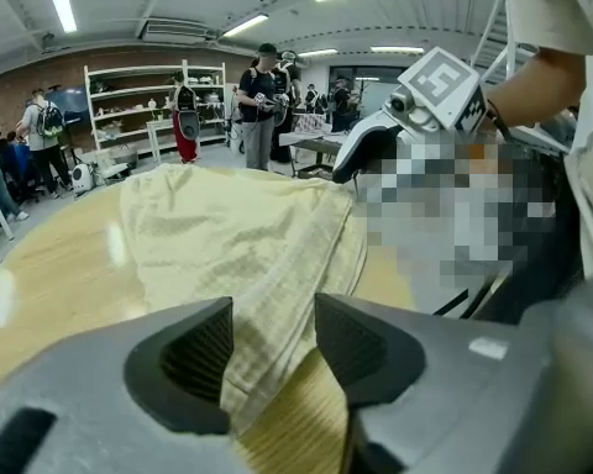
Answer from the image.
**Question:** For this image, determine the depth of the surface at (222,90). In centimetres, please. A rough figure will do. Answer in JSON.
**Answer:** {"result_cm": 339}

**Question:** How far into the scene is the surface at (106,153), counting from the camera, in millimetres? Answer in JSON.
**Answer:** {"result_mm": 2054}

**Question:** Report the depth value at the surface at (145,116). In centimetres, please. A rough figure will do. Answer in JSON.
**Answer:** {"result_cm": 258}

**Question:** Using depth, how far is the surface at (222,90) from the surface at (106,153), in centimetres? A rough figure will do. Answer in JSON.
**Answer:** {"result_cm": 299}

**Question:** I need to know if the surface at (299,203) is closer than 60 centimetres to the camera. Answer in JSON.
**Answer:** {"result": true}

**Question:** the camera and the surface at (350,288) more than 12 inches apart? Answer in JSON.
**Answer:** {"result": false}

